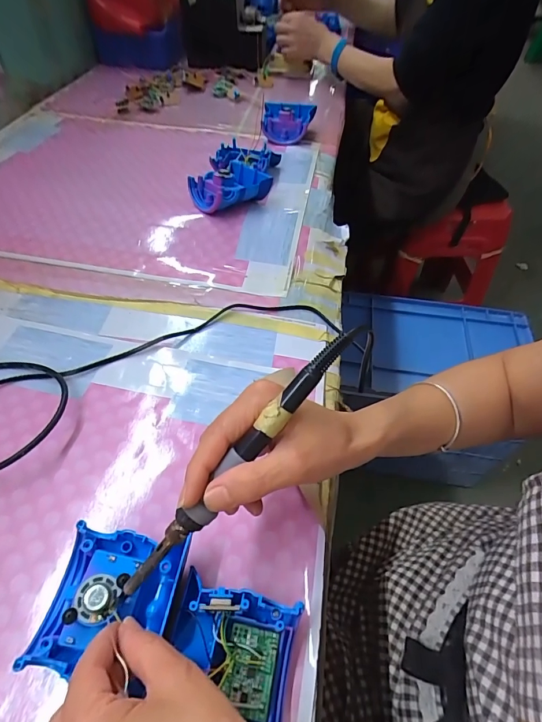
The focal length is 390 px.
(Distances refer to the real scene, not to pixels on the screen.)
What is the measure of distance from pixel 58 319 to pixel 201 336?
0.160 metres

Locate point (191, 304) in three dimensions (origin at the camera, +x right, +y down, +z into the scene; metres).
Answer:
(-0.091, -0.065, 0.445)

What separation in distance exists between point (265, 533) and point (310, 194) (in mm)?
479

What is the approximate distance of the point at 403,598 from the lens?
37.6 cm

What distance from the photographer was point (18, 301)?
44.3cm

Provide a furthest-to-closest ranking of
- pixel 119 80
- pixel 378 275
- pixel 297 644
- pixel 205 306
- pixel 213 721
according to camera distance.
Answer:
pixel 378 275 > pixel 119 80 > pixel 205 306 > pixel 297 644 > pixel 213 721

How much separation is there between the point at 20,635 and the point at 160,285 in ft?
1.149

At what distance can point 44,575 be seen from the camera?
0.278m

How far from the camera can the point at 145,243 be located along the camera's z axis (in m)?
0.497

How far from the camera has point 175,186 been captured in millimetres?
578

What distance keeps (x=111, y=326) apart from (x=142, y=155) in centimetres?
37.3

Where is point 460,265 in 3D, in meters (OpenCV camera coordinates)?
(0.734, -0.370, 1.499)

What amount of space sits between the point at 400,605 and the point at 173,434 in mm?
273

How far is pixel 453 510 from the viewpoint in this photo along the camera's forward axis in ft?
1.543

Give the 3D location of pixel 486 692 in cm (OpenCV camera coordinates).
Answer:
(14.3, 22.0, 25.7)

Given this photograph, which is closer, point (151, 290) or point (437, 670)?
point (437, 670)

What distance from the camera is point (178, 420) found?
1.170ft

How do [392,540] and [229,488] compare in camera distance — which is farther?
[392,540]

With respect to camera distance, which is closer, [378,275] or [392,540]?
[392,540]

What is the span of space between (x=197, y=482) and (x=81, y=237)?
42.4cm

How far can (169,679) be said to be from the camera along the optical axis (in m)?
0.183

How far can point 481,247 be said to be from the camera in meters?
1.114

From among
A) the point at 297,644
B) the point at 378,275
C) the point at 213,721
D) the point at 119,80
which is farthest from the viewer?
the point at 378,275
